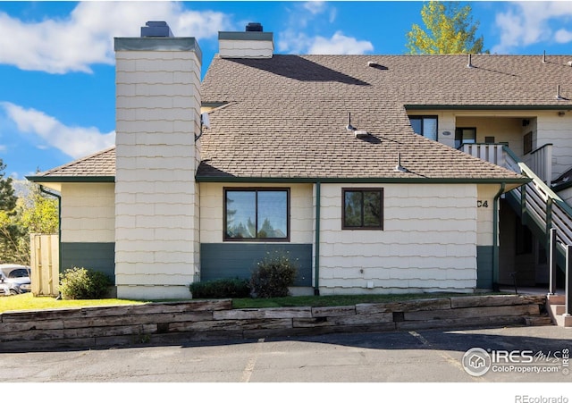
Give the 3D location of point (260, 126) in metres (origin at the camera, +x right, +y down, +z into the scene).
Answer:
(-0.70, -2.07, 14.89)

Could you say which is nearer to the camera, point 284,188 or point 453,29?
point 284,188

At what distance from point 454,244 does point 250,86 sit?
8.48m

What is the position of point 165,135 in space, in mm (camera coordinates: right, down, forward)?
(-2781, -1530, 12492)

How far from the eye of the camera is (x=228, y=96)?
16875 mm

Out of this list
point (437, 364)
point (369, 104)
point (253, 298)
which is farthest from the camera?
point (369, 104)

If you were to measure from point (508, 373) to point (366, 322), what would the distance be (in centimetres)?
326

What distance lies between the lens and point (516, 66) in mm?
19391

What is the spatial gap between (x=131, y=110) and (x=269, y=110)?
15.1 feet

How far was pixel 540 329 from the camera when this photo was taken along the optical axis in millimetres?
9625

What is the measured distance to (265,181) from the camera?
41.8ft

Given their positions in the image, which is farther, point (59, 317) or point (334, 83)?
point (334, 83)

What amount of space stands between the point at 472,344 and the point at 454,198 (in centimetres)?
511

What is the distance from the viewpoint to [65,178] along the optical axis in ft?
41.3

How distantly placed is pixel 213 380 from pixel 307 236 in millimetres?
6376

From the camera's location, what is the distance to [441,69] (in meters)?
19.3

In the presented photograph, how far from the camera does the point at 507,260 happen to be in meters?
16.9

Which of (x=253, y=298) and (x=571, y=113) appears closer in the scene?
(x=253, y=298)

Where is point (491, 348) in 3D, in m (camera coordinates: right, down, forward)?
(3.10, 2.21, 8.16)

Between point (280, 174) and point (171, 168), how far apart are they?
2.54 metres

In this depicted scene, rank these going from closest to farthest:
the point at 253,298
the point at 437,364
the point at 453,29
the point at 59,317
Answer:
the point at 437,364 → the point at 59,317 → the point at 253,298 → the point at 453,29

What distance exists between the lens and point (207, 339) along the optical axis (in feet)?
31.4

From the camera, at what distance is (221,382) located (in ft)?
22.9
